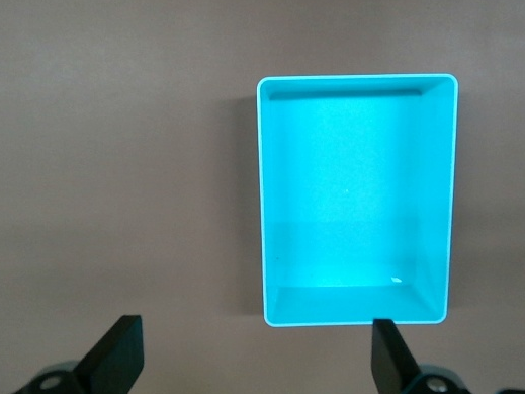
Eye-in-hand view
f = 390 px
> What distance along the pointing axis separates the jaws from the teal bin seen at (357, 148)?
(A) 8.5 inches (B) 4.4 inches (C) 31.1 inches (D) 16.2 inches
D
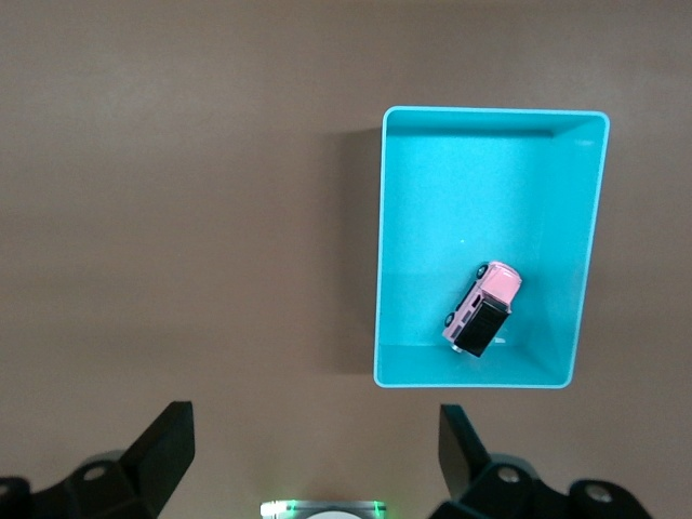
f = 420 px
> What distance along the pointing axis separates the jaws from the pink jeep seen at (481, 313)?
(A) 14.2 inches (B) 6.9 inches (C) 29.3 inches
A
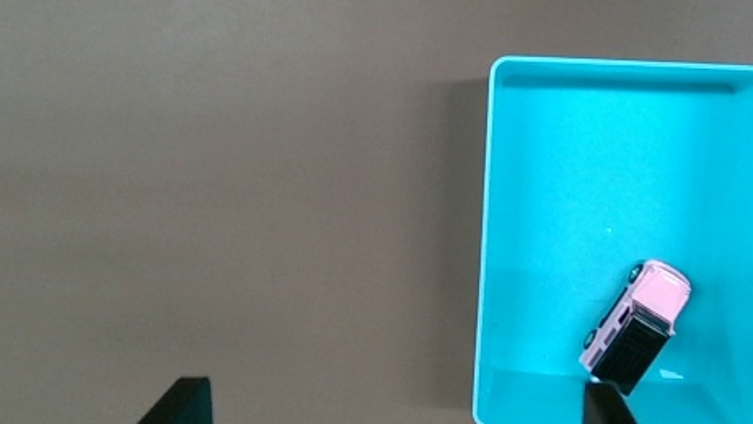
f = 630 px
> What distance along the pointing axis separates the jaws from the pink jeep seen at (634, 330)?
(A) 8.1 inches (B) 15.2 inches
B
